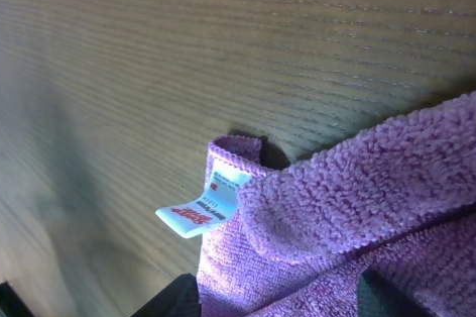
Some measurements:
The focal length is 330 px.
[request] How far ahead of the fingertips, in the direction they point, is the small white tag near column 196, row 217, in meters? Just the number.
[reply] 0.039
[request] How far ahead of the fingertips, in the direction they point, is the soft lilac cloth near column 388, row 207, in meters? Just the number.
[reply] 0.007
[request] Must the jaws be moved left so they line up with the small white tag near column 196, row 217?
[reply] Yes
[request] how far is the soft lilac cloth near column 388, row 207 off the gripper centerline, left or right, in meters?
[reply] right 0.032
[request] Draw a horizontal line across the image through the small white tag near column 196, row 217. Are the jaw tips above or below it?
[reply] Below
